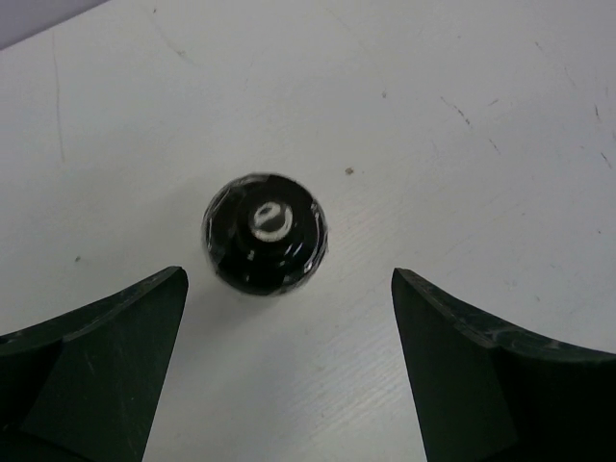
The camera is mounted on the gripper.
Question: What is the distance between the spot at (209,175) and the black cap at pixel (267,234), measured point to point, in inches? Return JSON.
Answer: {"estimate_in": 6.1}

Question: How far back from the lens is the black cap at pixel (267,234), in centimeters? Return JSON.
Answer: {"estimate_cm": 14.5}

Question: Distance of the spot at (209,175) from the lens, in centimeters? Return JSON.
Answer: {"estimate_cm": 28.3}

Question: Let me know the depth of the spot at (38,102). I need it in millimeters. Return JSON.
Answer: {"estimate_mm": 279}

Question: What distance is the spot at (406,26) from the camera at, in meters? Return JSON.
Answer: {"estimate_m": 0.324}

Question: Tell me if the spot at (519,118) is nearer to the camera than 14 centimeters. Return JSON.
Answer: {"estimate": false}

